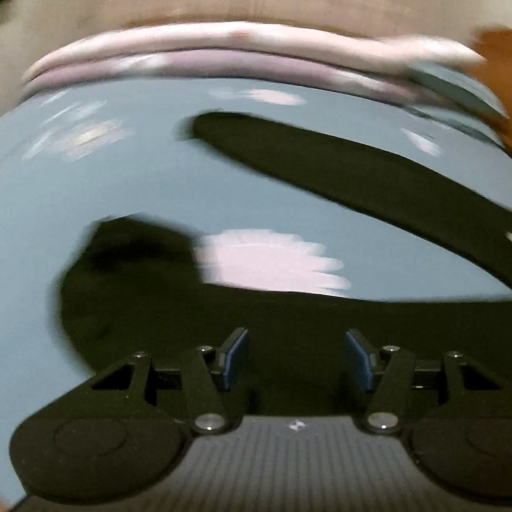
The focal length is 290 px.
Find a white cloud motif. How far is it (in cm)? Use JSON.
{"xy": [241, 258], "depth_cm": 27.9}
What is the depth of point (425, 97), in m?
0.862
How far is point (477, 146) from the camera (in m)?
0.791
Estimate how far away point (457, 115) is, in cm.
86.6
